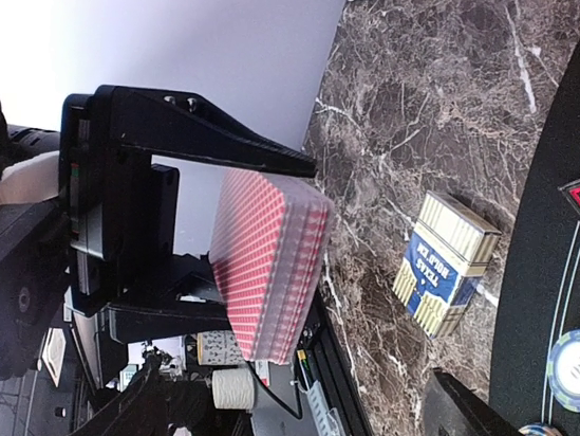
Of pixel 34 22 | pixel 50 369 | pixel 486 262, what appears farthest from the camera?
pixel 50 369

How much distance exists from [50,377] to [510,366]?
579.4cm

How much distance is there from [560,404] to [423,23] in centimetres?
32.3

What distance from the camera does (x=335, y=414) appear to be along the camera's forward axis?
1.295ft

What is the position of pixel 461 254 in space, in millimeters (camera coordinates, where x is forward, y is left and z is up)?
(219, -112, -24)

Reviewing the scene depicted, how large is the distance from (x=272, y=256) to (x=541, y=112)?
189 mm

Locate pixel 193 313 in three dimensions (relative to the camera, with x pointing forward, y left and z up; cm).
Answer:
(14.8, 4.1, -4.1)

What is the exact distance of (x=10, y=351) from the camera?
6.6cm

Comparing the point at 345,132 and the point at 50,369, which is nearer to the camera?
the point at 345,132

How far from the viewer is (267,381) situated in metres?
0.66

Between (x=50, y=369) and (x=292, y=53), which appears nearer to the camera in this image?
(x=292, y=53)

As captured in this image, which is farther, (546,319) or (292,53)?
(292,53)

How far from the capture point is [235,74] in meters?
0.54

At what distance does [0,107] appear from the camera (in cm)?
14.0

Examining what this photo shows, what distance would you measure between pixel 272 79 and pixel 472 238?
0.44 metres

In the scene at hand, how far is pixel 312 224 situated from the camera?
0.11 metres

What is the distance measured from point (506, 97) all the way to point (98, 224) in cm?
24.8

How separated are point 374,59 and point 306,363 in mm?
412

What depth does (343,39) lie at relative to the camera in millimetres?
455

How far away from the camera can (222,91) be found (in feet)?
1.80

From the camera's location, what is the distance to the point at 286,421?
548 millimetres

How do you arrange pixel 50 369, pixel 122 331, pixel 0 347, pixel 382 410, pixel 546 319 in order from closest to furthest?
pixel 0 347
pixel 122 331
pixel 546 319
pixel 382 410
pixel 50 369

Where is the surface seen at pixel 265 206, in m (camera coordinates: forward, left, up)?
(0.119, 0.008, 0.004)
